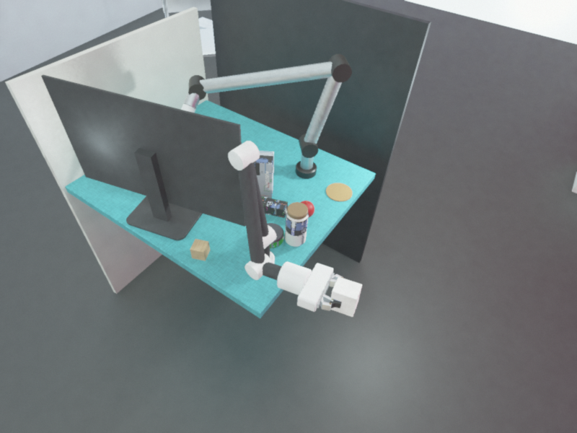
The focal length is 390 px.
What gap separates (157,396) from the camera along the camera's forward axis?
160.7cm

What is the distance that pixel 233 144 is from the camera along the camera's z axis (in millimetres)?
1004

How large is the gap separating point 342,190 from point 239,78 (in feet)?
1.751

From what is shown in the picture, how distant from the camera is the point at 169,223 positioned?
4.282ft

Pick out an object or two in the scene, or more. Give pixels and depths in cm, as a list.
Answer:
- coaster (339, 192): 145.1 cm
- block (200, 250): 119.3 cm
- jar (296, 224): 118.7 cm
- box (346, 295): 96.8 cm

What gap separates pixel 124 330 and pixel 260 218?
1.147 meters

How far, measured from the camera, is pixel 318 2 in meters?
1.372

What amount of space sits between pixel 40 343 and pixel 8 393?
21.9 cm

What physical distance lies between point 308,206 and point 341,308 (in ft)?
1.395

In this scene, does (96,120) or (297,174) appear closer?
(96,120)

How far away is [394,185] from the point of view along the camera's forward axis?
100.32 inches

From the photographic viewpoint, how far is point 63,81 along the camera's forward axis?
1064mm

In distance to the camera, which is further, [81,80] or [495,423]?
[495,423]

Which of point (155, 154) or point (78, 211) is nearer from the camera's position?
point (155, 154)

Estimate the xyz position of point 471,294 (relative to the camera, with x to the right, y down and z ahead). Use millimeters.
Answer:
(929, 398, 2005)

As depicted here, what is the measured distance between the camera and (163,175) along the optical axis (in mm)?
1189

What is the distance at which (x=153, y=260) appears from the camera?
2053mm

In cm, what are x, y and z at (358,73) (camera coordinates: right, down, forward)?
(25.8, -52.5, 144.6)
